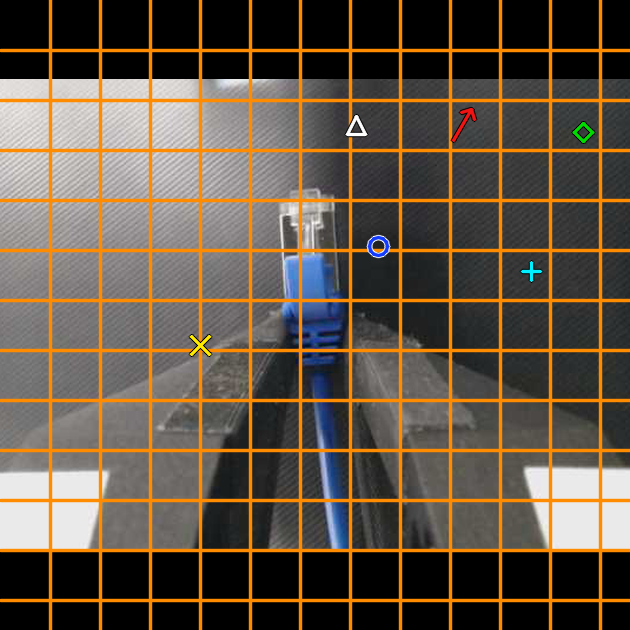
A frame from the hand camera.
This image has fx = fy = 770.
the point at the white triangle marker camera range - 17.9 centimeters
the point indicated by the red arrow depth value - 17.5 centimeters
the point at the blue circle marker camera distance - 17.6 centimeters
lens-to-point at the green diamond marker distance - 17.2 centimeters
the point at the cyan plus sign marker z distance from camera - 17.1 centimeters
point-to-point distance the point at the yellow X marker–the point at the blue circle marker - 4.8 centimeters
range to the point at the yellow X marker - 18.0 centimeters
